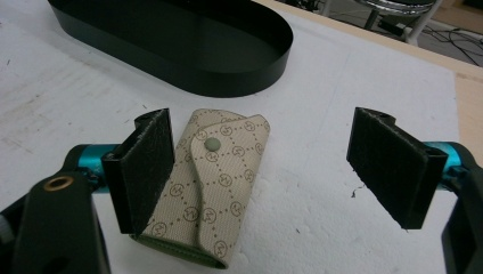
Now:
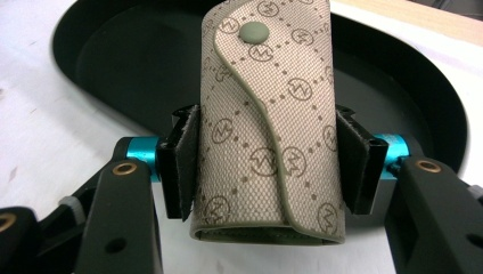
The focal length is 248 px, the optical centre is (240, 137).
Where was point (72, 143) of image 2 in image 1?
[53, 50]
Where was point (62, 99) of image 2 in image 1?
[47, 30]
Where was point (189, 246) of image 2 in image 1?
[126, 96]
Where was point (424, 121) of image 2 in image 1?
[282, 52]
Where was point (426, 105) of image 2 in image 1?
[283, 43]
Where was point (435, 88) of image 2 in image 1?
[285, 31]
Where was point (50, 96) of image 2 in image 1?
[39, 28]
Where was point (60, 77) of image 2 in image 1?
[47, 19]
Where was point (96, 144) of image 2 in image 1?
[71, 52]
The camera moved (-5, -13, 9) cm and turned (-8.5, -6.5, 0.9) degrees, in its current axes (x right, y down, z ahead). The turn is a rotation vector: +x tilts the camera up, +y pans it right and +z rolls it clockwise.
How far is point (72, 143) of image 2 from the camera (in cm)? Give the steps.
Same point in image 1: (53, 50)
Lens distortion: small
With the camera's turn undone = (53, 50) rotated by (8.5, 6.5, -0.9) degrees = (83, 18)
Disparity in y = 18 − 143 = -125 px
Pixels from centre = 18 − 137 = -119 px
Depth = (focal length × move down − pixels from centre × move ahead) ÷ disparity = (248 × (-13) − (-119) × 9) ÷ (-125) = (-3224 − (-1071)) ÷ (-125) = -2153 ÷ (-125) = 17.2 cm
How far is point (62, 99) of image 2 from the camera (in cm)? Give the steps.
Same point in image 1: (47, 30)
Lens distortion: small
With the camera's turn undone = (47, 30) rotated by (8.5, 6.5, -0.9) degrees = (75, -3)
Disparity in y = -3 − 99 = -102 px
Pixels from centre = -3 − 137 = -140 px
Depth = (focal length × move down − pixels from centre × move ahead) ÷ disparity = (248 × (-13) − (-140) × 9) ÷ (-102) = (-3224 − (-1260)) ÷ (-102) = -1964 ÷ (-102) = 19.3 cm
